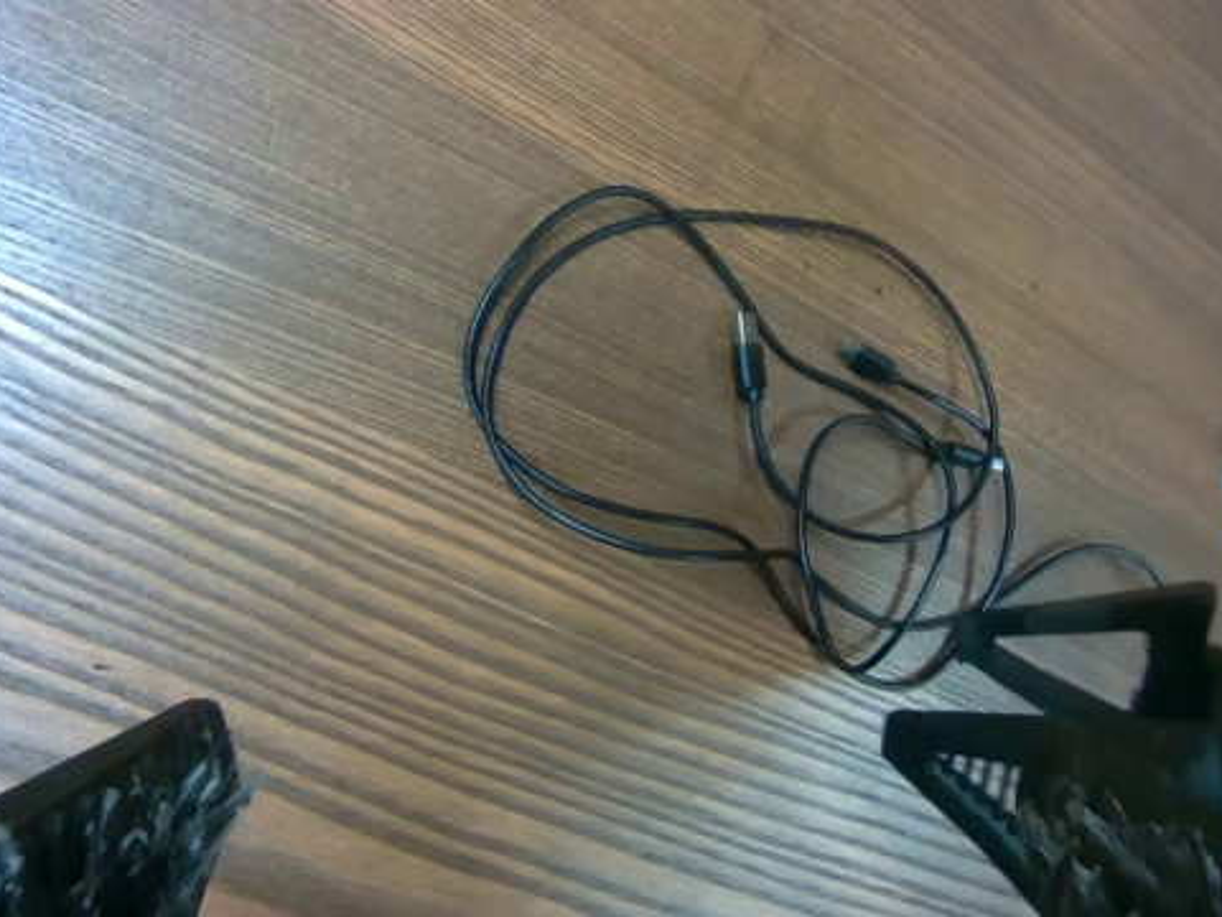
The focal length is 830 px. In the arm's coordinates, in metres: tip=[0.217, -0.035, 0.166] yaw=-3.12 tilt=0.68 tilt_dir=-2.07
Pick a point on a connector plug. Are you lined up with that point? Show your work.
Connector plug: pixel (744, 360)
Going straight down, the gripper lands at: (420, 628)
Offset right in the image ≈ 0.115 m
Offset up in the image ≈ 0.097 m
Image right, in the arm's axes = (cos(yaw), sin(yaw)) = (cos(-3.12), sin(-3.12)) = (-1.000, -0.022)
Image up, in the arm's axes = (-sin(yaw), cos(yaw)) = (0.022, -1.000)
Move = offset right * image right + offset up * image up = 0.115 * (-1.000, -0.022) + 0.097 * (0.022, -1.000) = (-0.113, -0.100) m
Target = tip + move = (0.217, -0.035) + (-0.113, -0.100) = (0.104, -0.135) m
Length of the move = sqrt((-0.113)^2 + (-0.100)^2) = 0.151 m
Lined up (within 0.02 m)? 0.151 >= 0.02, so no
